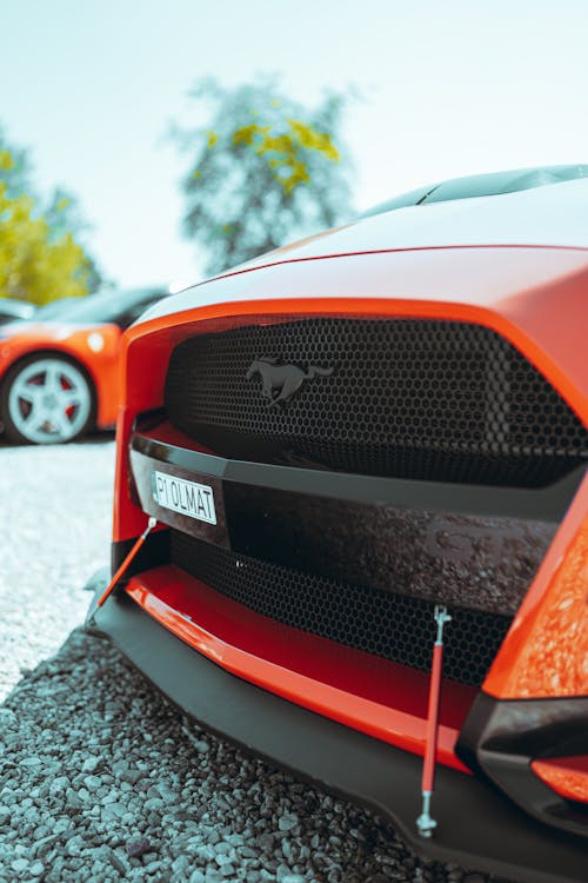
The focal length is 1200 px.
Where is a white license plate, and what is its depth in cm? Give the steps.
Position in the image: (184, 497)
Opposite edges: (153, 482), (215, 512)
Size in the image = sqrt((215 - 153)^2 + (512 - 482)^2) = 69 px
Physical size ≈ 24.2 cm
Depth = focal length * physical size / size in the image = 1200 * 24.2 / 69 = 420.9 cm
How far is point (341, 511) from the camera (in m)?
3.612
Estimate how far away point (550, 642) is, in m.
3.212
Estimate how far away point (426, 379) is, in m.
3.640
